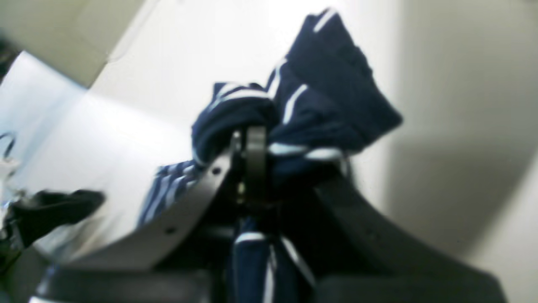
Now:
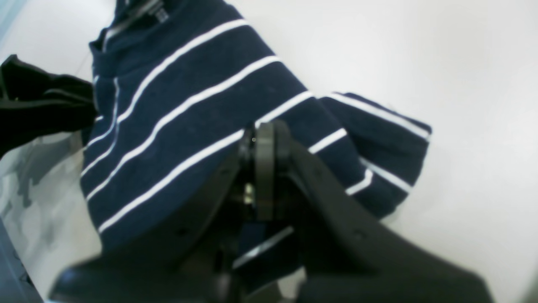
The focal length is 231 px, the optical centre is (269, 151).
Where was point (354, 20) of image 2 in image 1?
[265, 77]
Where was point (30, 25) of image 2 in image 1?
[80, 133]
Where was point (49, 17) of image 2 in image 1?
[93, 125]
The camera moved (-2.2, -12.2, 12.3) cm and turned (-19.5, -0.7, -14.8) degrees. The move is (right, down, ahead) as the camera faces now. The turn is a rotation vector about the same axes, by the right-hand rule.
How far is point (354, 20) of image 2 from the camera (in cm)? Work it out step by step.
Match in image 1: (265, 77)
Lens distortion: small
Without the rotation = (265, 77) rotated by (19.5, 0.7, 14.8) degrees = (302, -22)
Disparity in x = 302 − 354 = -52 px
Pixels from centre = 302 − 269 = 33 px
Depth = (focal length × move right − pixels from centre × move ahead) / disparity = (231 × (-2.2) − 33 × 12.3) / (-52) = (-508.2 − 405.9) / (-52) = -914.1 / (-52) = 17.6 cm
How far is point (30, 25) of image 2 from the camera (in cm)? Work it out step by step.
Match in image 1: (80, 133)
Lens distortion: too large to triangulate
Depth ≈ 31.9 cm
